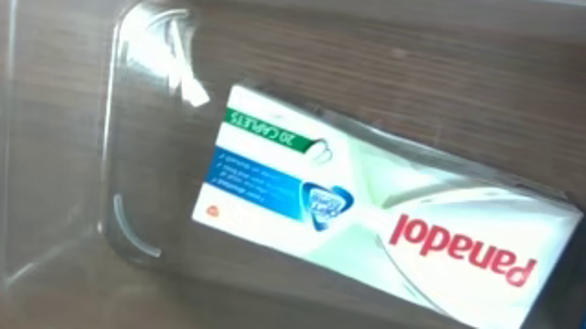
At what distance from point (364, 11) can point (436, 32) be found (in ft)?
0.087

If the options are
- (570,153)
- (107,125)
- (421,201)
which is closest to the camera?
(421,201)

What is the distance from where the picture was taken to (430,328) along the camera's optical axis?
237mm

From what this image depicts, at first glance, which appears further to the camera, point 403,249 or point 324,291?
point 324,291

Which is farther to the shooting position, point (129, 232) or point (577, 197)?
point (129, 232)

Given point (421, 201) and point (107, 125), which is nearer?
point (421, 201)

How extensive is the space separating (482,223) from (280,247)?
0.067 m

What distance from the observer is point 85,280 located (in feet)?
0.813

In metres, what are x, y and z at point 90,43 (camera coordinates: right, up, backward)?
(-0.082, 0.049, -0.238)

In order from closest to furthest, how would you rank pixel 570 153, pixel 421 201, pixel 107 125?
1. pixel 421 201
2. pixel 570 153
3. pixel 107 125

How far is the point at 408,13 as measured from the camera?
222mm

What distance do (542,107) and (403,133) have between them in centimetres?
4.8

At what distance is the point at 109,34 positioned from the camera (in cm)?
23.7

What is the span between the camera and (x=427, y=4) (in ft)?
0.724

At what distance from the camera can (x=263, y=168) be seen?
0.664ft

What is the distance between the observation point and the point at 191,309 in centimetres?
25.0

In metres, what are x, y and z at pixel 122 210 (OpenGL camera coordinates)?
(-0.073, -0.020, -0.247)

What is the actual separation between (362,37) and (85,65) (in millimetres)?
111

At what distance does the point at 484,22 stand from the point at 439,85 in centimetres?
2.5

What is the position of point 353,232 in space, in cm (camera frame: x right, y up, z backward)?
(2.0, -2.3, -20.2)

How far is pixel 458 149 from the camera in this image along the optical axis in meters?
0.227

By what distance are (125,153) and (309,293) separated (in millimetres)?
95

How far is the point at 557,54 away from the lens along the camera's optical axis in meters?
0.218
